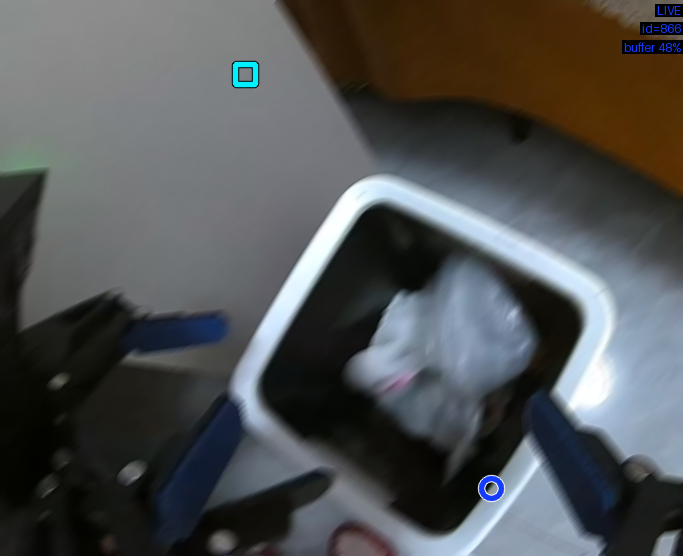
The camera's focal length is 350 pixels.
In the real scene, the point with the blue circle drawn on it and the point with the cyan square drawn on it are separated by 13.6 inches, point to point.
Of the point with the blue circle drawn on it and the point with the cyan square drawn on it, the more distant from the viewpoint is the point with the cyan square drawn on it.
